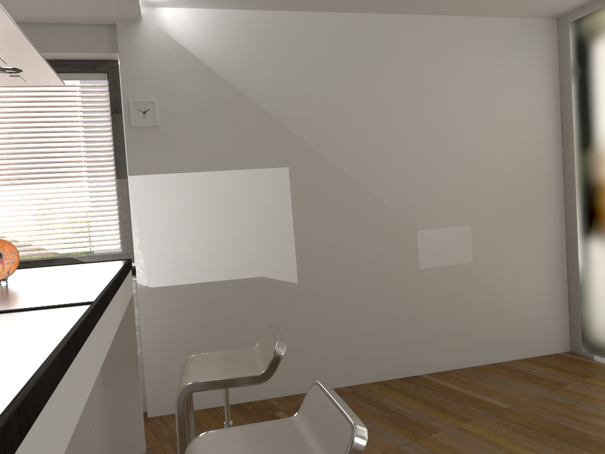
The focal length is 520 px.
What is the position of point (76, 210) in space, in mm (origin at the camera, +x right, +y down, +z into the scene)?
(-1596, -119, 3700)

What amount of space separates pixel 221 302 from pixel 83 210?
1.18 meters

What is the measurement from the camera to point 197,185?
360 cm

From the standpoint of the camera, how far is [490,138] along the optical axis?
4.15m

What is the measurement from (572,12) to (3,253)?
4272mm

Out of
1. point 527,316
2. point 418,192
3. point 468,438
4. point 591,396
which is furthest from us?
point 527,316

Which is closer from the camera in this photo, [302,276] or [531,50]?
[302,276]

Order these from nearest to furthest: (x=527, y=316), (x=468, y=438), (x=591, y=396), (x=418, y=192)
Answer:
(x=468, y=438) < (x=591, y=396) < (x=418, y=192) < (x=527, y=316)

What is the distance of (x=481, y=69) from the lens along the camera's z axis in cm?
412

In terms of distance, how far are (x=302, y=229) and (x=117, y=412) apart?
168 centimetres

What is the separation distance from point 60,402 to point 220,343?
270 cm

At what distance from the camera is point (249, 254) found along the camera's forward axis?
370cm

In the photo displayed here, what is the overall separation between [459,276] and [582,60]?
1.91 meters

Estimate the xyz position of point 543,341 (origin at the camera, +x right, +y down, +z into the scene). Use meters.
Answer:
(1.99, 0.94, 4.33)

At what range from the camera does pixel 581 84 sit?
159 inches

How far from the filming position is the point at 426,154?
4020 mm

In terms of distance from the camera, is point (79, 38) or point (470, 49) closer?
point (79, 38)

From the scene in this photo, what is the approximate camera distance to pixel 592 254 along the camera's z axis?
4.07 meters

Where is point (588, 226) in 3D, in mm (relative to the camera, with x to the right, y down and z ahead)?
(2230, -2, 4082)

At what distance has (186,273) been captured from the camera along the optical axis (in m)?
3.60

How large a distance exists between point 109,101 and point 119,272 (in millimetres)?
1835

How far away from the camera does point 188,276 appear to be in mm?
3603

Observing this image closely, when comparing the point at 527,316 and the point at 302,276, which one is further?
the point at 527,316
